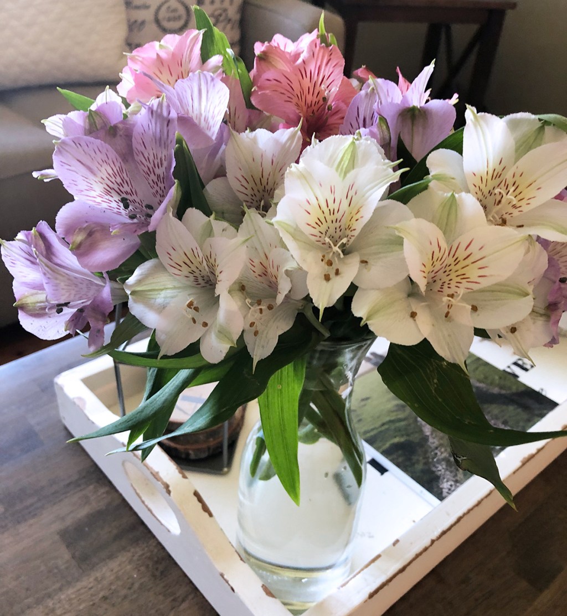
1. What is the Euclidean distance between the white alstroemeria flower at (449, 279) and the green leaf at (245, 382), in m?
It's about 0.116 m.
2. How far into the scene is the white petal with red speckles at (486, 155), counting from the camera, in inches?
15.9 in, roughly.
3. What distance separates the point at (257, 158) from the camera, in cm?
Somewhere near 41.8 cm.
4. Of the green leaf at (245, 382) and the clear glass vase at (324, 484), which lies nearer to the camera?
Closer: the green leaf
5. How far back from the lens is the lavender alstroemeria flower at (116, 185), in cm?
It's 41.4 cm away.
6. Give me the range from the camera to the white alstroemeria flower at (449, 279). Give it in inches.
Estimated at 15.9 in.
